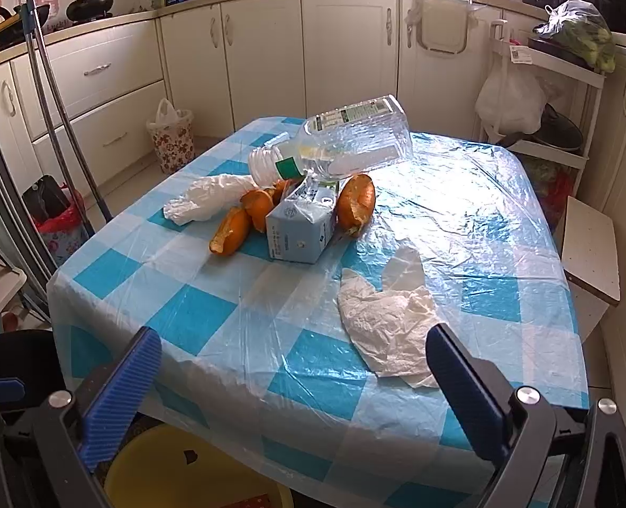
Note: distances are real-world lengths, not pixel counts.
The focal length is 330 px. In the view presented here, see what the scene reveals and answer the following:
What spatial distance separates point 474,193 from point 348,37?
93.4 centimetres

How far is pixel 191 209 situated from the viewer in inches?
12.66

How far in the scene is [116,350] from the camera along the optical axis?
234 millimetres

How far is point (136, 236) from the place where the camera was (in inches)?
12.11

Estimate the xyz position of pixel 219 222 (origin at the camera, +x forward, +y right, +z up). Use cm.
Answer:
(32.8, -9.7, 3.3)

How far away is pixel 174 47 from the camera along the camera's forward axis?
1.190m

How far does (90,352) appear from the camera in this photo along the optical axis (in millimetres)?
256

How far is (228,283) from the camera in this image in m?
0.261

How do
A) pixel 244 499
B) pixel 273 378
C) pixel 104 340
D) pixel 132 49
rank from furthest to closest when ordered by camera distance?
pixel 132 49 > pixel 244 499 > pixel 104 340 > pixel 273 378

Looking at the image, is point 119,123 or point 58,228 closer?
point 58,228

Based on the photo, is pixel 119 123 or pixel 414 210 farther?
pixel 119 123

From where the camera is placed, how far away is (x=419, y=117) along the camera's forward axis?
1.072m

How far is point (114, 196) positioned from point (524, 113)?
1576 millimetres

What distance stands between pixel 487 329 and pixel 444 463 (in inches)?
4.17

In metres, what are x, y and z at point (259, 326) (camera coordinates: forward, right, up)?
(0.228, -0.038, -0.052)

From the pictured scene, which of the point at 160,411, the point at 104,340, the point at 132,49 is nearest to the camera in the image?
the point at 104,340

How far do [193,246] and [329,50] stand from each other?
106.6 cm

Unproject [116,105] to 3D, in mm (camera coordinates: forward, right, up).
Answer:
(1105, -838, 635)

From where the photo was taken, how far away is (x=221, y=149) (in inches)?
18.74

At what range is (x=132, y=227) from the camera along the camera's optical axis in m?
0.320

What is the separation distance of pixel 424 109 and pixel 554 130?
0.480m

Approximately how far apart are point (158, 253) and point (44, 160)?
105.7 centimetres

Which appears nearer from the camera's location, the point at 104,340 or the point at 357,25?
the point at 104,340
